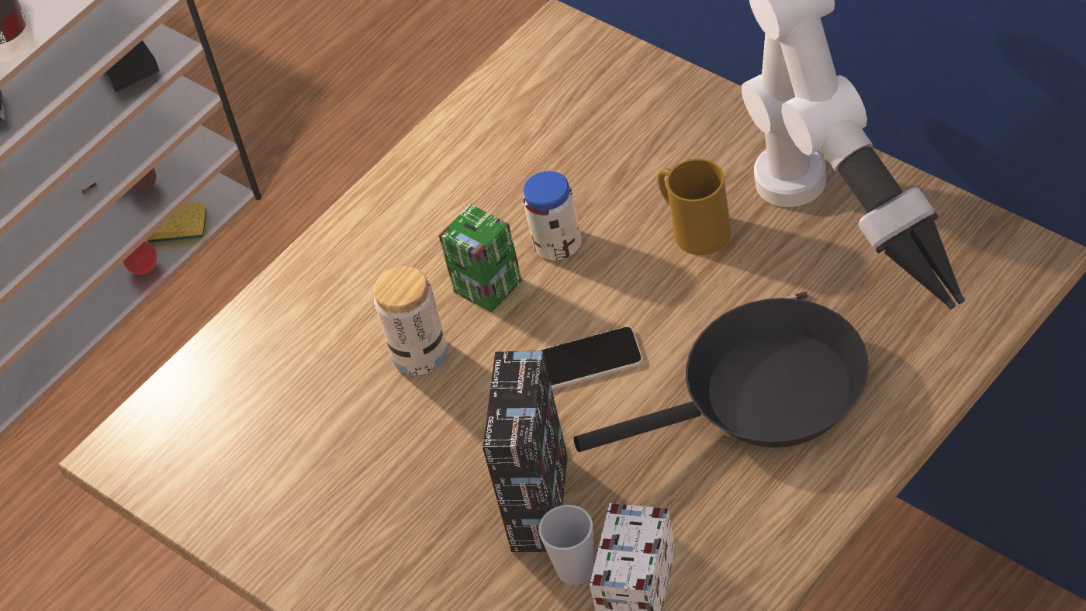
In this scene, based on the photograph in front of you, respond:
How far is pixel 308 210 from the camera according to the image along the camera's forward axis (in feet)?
15.896

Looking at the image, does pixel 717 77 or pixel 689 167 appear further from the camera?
pixel 717 77

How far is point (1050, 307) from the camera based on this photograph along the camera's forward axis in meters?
3.353

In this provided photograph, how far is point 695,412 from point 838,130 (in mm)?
409

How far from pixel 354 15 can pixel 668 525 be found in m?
2.312

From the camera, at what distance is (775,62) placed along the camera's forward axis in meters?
3.296

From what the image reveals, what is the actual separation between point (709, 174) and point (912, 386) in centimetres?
42.4

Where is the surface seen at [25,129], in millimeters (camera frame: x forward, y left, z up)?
(4307, 892, 304)

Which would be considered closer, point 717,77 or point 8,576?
point 717,77

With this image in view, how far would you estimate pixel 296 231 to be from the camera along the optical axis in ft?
15.794

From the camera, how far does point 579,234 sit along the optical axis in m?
3.506

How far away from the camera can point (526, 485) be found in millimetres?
3088

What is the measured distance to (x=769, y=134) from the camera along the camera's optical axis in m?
3.441

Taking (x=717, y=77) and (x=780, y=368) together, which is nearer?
(x=780, y=368)

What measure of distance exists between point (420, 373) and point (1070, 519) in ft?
3.702

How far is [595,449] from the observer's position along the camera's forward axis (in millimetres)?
3293

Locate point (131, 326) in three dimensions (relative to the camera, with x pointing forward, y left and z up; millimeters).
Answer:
(4718, 777, -40)

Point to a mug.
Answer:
[697,205]

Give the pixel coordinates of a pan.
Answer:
[764,376]
